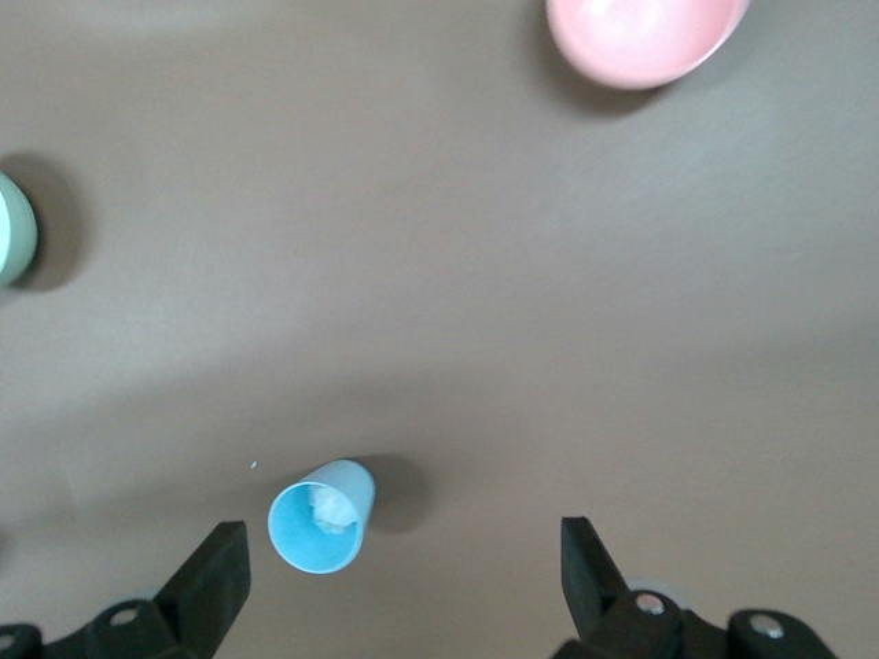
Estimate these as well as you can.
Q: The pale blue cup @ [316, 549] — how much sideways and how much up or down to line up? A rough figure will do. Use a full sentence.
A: To line the gripper up with the pale blue cup @ [316, 549], it should move 9 centimetres left and 15 centimetres down.
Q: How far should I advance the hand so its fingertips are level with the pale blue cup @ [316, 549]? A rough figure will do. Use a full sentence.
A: The along-axis distance from the fingertips to the pale blue cup @ [316, 549] works out to 25 centimetres.
